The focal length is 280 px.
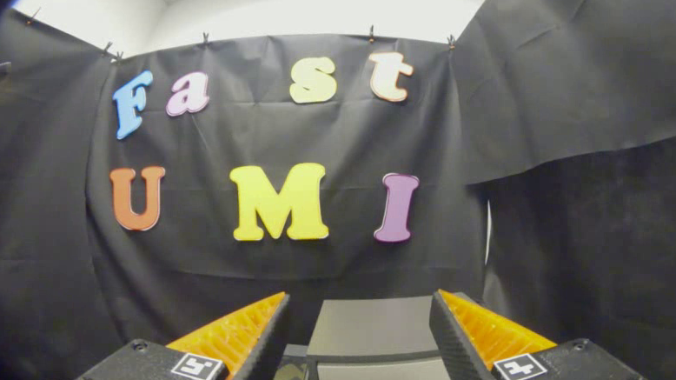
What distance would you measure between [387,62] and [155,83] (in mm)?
1113

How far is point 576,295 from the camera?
0.474m

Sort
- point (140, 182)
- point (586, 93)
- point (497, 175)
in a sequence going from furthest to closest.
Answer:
point (140, 182), point (497, 175), point (586, 93)

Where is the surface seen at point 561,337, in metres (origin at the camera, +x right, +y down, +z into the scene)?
(0.624, 0.500, 0.485)

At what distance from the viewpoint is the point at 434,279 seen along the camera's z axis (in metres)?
1.007

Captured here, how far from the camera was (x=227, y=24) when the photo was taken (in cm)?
129.2

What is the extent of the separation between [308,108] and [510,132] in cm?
73.5

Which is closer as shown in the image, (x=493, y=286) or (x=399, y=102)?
(x=493, y=286)

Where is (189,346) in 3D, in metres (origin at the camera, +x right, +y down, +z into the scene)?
(-0.065, 0.075, 0.087)

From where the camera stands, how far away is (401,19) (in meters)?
1.196

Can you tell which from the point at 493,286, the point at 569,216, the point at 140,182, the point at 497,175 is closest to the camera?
the point at 569,216

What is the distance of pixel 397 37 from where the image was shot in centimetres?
110.5

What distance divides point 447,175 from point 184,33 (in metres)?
1.849

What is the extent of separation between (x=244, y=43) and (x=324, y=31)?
1.325ft

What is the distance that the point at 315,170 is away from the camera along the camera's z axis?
1.023 metres

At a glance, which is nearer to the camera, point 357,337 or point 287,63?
point 357,337

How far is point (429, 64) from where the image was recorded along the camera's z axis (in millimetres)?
1074

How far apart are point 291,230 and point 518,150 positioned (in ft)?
2.658

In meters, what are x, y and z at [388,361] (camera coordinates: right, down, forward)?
(0.080, 0.350, 0.401)

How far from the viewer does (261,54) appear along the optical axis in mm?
1070

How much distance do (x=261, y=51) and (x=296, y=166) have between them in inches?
25.07

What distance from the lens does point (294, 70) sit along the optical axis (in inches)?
41.79

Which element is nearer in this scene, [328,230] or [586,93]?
[586,93]
